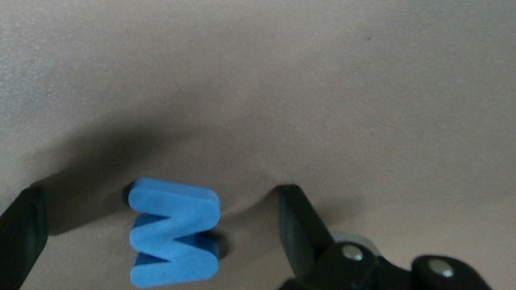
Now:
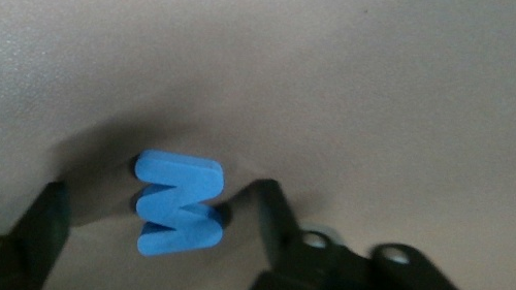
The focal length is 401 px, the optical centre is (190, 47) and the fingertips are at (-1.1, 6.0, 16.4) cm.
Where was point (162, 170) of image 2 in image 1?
[155, 200]
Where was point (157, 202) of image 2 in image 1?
[150, 233]
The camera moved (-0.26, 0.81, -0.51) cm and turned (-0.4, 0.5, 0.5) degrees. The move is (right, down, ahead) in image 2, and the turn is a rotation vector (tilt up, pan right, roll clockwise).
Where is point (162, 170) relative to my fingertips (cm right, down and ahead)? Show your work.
Same point in image 1: (155, 200)
Lens distortion: small
Corrected for the turn = (155, 200) rotated by (0.4, -0.5, -0.5) degrees = (153, 197)
Shift in y = 197 - 170 = 27 px
Pixels from centre = 197 - 47 = 150 px
Depth = (focal length × move down - pixels from centre × move ahead) / shift = (401 × 0.81 - 150 × (-0.51)) / 27 = (324.81 - (-76.5)) / 27 = 401.31 / 27 = 14.9 cm
Right of the camera = (x - centre x) × depth / focal length = (162 - 190) × 14.9 / 401 = -1.0 cm
Down from the camera = (y - centre y) × depth / focal length = (170 - 47) × 14.9 / 401 = 4.6 cm
From the fingertips = (right, down, depth) - fingertips = (-1.0, 4.6, 14.9) - (-1.1, 6.0, 16.4) = (0.1, -1.4, -1.5) cm
Is that point where the fingertips would close? maybe
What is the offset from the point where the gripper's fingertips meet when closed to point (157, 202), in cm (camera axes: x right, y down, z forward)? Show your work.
Same point in image 1: (150, 233)
Lens distortion: small
Corrected for the turn = (150, 233) rotated by (0.4, -0.5, -0.5) degrees = (148, 230)
Shift in y = 230 - 202 = 28 px
Pixels from centre = 230 - 47 = 183 px
Depth = (focal length × move down - pixels from centre × move ahead) / shift = (401 × 0.81 - 183 × (-0.51)) / 28 = (324.81 - (-93.33)) / 28 = 418.14 / 28 = 14.9 cm
Right of the camera = (x - centre x) × depth / focal length = (157 - 190) × 14.9 / 401 = -1.2 cm
Down from the camera = (y - centre y) × depth / focal length = (202 - 47) × 14.9 / 401 = 5.8 cm
From the fingertips = (right, down, depth) - fingertips = (-1.2, 5.8, 14.9) - (-1.1, 6.0, 16.4) = (-0.1, -0.2, -1.5) cm
Is that point where the fingertips would close? yes
